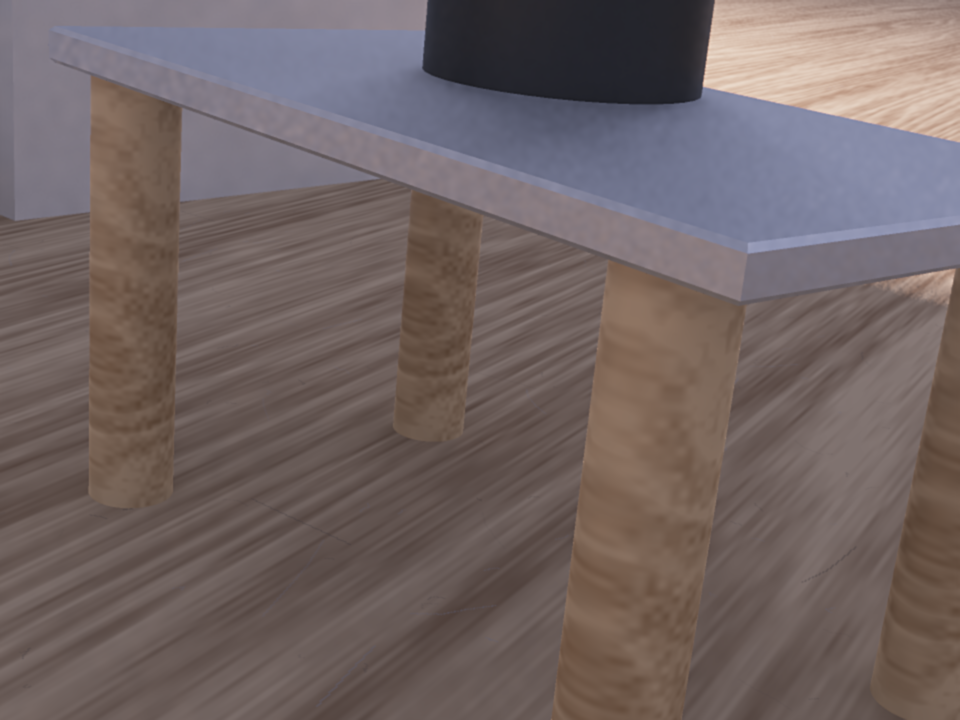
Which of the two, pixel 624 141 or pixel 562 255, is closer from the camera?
pixel 624 141

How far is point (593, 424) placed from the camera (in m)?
0.199

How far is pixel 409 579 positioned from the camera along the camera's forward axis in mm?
310

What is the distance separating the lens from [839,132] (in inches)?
10.56

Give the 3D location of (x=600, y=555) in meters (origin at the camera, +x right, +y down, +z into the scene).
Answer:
(0.017, 0.028, 0.201)

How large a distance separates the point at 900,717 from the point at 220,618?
0.136 metres

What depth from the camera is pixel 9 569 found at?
298 mm

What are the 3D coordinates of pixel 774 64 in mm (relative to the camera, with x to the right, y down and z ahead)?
(299, -300, 1441)

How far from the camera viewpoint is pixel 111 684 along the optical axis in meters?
0.261

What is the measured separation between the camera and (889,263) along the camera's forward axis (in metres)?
0.191

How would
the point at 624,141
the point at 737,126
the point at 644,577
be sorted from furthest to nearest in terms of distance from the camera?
1. the point at 737,126
2. the point at 624,141
3. the point at 644,577

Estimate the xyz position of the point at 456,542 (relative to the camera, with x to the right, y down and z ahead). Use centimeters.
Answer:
(-0.5, 4.2, 33.0)

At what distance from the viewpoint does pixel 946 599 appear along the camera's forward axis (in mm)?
265

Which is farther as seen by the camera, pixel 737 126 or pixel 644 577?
pixel 737 126

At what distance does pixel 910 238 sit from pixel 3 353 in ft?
1.003

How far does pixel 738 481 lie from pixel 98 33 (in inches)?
7.79

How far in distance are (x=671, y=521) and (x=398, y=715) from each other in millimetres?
87

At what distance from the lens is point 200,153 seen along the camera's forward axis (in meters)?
0.630

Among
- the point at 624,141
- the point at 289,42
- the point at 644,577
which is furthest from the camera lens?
the point at 289,42

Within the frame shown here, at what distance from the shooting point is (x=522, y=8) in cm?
27.2

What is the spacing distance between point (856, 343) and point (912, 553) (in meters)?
0.257
